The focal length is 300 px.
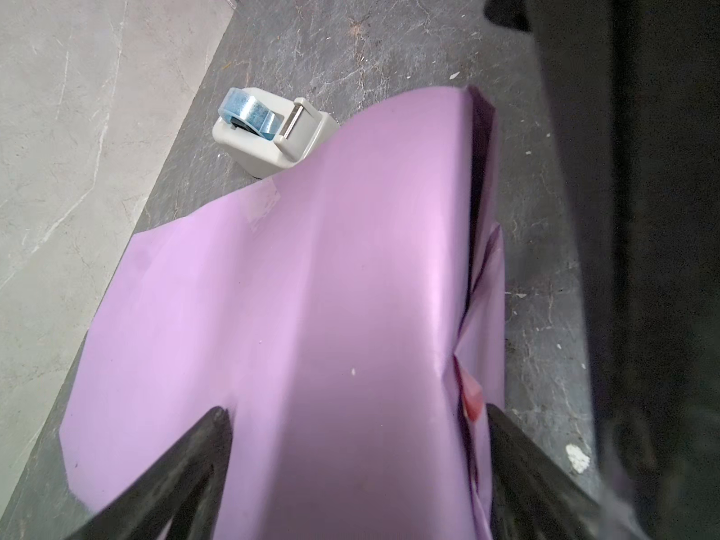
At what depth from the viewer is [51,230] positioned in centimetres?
37.4

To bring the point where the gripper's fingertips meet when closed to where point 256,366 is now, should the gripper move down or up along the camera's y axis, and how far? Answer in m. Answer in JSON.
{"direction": "up", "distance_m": 0.018}

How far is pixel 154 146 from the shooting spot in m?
0.47

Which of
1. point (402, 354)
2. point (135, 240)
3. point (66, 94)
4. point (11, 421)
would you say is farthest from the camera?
point (66, 94)

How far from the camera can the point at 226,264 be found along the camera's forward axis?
0.13 meters

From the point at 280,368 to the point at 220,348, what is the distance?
0.04 meters

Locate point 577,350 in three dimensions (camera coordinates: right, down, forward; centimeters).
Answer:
(8.4, 2.9, 12.1)

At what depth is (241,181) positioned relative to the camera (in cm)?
30.6

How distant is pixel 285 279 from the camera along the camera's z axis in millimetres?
103

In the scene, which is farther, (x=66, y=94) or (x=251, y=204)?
(x=66, y=94)

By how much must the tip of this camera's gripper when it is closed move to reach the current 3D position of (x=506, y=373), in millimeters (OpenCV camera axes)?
(64, -6, 34)

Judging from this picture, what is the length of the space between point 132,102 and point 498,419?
1.946ft

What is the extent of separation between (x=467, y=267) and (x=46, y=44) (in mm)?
580

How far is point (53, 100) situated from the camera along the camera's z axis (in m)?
0.37

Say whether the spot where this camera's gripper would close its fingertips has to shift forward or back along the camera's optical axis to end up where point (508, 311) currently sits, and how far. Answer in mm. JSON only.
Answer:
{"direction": "forward", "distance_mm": 41}

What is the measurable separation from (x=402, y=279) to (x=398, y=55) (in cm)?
23.2

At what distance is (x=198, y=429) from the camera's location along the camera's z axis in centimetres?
8.4

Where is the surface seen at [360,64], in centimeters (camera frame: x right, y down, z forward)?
(0.0, -17.2, 26.4)

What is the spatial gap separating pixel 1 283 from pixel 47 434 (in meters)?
0.17

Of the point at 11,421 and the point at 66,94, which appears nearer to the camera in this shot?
the point at 11,421

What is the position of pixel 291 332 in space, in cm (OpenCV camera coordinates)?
(-2.1, 1.8, 9.3)

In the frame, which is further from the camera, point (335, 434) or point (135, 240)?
point (135, 240)

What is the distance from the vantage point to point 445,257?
7.5 cm

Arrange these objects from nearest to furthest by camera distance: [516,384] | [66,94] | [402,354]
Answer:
[402,354] < [516,384] < [66,94]

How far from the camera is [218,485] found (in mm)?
87

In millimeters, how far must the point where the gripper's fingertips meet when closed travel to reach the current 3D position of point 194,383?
63

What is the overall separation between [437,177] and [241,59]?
48.2cm
